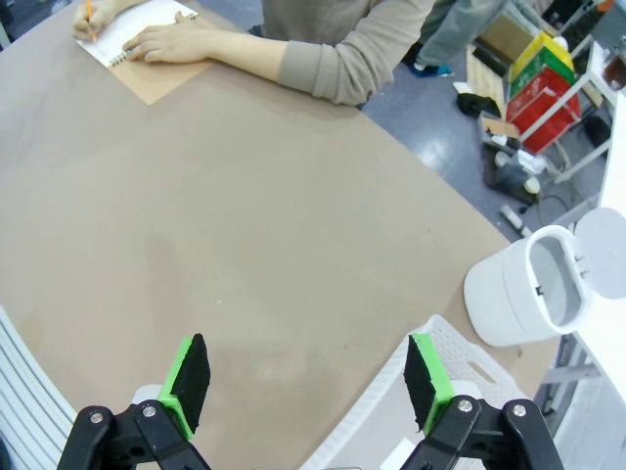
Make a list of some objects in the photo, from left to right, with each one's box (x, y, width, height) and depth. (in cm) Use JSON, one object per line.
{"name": "spiral notebook", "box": [77, 0, 134, 105], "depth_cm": 49.2}
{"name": "white plastic basket", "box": [300, 315, 226, 155], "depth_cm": 39.3}
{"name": "white trash bin", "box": [464, 208, 162, 139], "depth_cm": 44.1}
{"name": "cardboard box", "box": [478, 15, 56, 49], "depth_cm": 195.9}
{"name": "red box", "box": [507, 68, 73, 86], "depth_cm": 150.7}
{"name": "yellow box", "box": [509, 31, 65, 51], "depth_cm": 169.9}
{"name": "green box", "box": [509, 47, 66, 53], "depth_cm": 159.5}

